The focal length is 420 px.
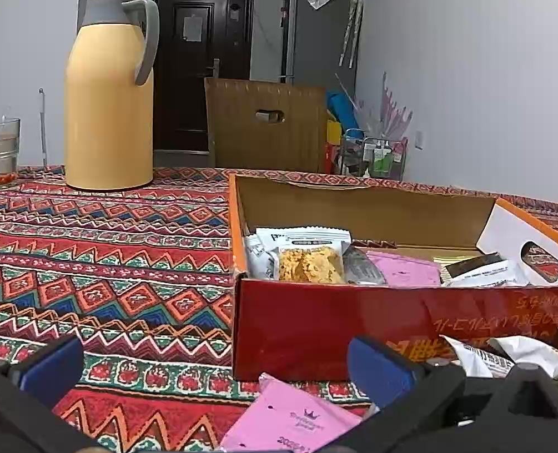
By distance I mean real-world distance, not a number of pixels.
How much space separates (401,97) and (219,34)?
9.905 feet

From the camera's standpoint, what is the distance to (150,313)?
28.8cm

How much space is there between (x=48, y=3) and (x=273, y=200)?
2731 mm

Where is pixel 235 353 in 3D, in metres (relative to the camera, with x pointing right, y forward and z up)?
(-0.024, 0.227, -0.072)

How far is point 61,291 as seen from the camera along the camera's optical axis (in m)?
0.30

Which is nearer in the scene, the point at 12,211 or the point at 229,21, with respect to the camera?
the point at 12,211

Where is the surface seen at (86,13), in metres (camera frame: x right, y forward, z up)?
(-0.276, 0.513, 0.324)

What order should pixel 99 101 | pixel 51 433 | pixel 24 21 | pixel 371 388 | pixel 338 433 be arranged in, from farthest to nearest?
pixel 24 21, pixel 99 101, pixel 338 433, pixel 371 388, pixel 51 433

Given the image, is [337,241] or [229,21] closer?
[337,241]

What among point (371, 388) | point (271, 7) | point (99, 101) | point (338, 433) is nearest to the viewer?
point (371, 388)

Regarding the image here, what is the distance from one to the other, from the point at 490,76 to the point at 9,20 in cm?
287.3

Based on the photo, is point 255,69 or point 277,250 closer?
point 277,250

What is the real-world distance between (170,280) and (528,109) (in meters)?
1.32

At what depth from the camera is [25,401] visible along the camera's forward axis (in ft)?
0.22

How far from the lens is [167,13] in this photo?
4.28 metres

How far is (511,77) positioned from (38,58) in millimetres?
2725

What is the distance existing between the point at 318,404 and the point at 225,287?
165mm

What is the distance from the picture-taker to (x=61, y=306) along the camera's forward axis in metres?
0.28

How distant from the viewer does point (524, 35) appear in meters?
1.13

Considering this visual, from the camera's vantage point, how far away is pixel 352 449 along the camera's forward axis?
6.3 cm

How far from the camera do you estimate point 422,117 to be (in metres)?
1.97

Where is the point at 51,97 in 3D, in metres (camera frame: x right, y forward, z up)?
(-1.508, 2.415, 0.892)

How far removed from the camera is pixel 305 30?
2.90 m
